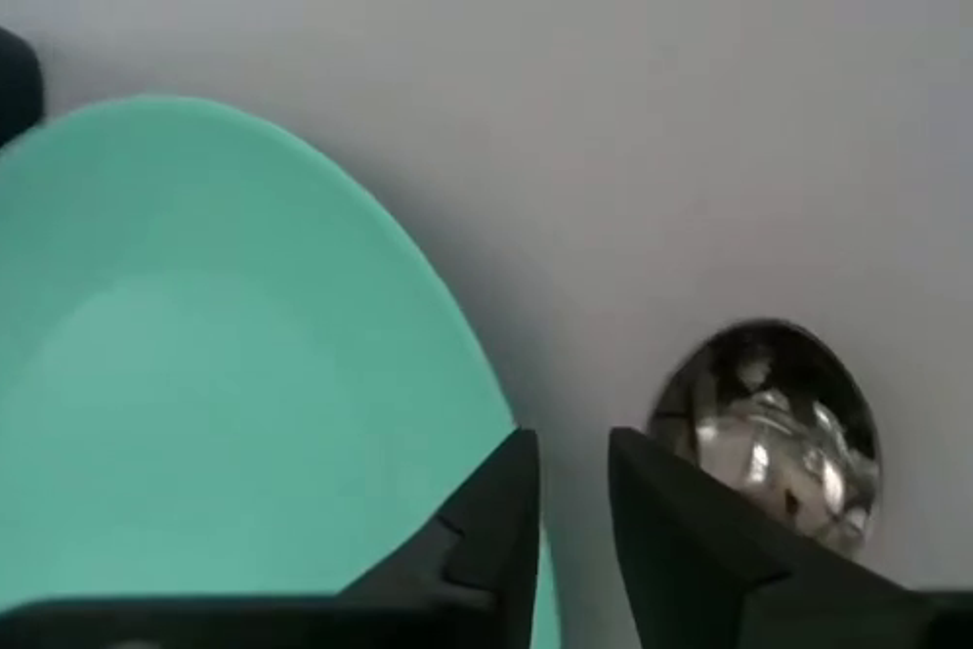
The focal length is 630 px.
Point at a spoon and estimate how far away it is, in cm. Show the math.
Pixel: (770, 431)
Edge pixels: (689, 358), (879, 481)
Size in pixels = √((879 − 689)² + (481 − 358)²) = 226 px
True size ≈ 3.6 cm
Depth = focal length × true size ÷ size in pixels = 630 × 3.6 ÷ 226 = 10.0 cm
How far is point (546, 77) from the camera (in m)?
0.133
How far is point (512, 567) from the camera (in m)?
0.063
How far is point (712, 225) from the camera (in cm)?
11.8
